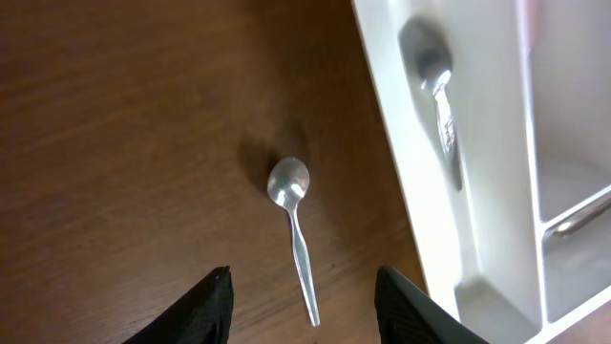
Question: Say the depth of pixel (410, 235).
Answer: 243mm

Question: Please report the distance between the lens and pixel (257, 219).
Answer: 200mm

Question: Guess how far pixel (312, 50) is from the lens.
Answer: 182mm

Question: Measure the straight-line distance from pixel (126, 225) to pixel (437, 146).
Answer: 212mm

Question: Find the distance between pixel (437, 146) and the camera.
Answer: 228mm

